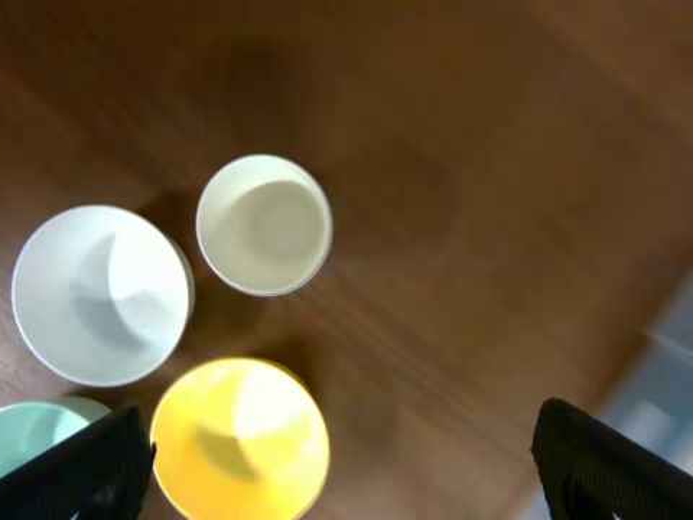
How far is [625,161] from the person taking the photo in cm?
34.1

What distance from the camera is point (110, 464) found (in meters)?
0.08

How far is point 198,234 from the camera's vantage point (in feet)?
0.88

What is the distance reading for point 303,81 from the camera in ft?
1.14

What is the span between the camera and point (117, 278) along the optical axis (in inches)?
14.06

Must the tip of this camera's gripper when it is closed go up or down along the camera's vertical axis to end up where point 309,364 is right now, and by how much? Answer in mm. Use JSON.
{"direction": "down", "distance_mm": 45}

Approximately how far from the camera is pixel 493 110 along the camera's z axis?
1.127ft

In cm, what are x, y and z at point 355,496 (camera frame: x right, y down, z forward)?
(0.7, 18.1, 35.8)

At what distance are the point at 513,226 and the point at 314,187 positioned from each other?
163 mm

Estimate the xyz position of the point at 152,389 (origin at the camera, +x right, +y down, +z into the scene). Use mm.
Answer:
(-150, 100, 361)

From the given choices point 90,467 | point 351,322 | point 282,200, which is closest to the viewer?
point 90,467

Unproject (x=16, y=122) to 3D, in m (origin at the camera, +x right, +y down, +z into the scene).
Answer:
(-0.254, -0.106, 0.358)

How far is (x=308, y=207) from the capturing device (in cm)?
33.6

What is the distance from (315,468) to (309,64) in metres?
0.29

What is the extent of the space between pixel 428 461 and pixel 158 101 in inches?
13.40

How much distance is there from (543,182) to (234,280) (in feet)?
0.76

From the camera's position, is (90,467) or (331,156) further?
(331,156)

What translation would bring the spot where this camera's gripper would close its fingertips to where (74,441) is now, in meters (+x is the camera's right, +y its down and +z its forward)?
(-0.043, -0.005, -0.021)

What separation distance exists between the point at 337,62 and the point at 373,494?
32.7 centimetres

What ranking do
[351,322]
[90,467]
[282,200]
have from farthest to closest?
[351,322] → [282,200] → [90,467]

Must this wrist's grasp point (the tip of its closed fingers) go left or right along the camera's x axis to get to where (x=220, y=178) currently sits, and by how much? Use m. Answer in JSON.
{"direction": "left", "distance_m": 0.072}

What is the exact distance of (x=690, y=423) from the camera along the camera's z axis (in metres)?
0.34

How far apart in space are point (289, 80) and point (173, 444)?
0.28 metres

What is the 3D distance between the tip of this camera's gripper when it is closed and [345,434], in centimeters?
27.9

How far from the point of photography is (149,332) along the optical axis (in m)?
0.36

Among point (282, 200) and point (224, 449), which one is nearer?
point (282, 200)
